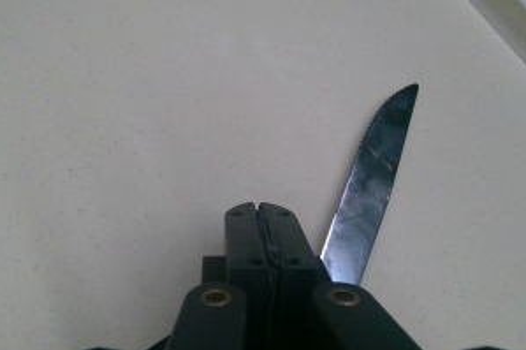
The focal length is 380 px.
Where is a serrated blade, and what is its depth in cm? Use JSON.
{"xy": [373, 189], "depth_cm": 13.1}
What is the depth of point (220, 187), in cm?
12.1
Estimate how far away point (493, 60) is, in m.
0.17
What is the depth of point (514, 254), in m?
0.13
